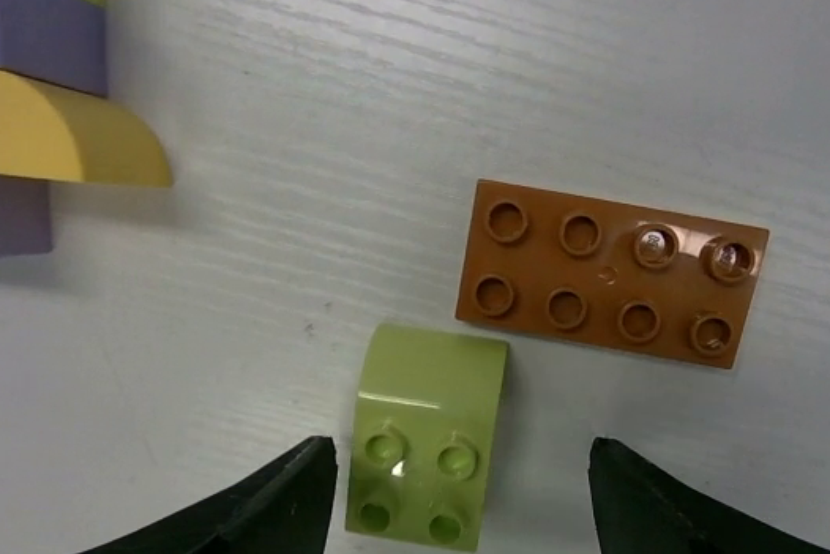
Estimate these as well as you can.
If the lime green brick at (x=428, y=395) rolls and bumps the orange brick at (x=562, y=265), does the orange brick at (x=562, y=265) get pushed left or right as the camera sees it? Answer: Right.
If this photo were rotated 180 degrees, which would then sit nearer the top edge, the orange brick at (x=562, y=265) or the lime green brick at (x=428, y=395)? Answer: The lime green brick.
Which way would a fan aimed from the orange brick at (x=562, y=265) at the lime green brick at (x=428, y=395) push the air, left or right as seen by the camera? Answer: Left.
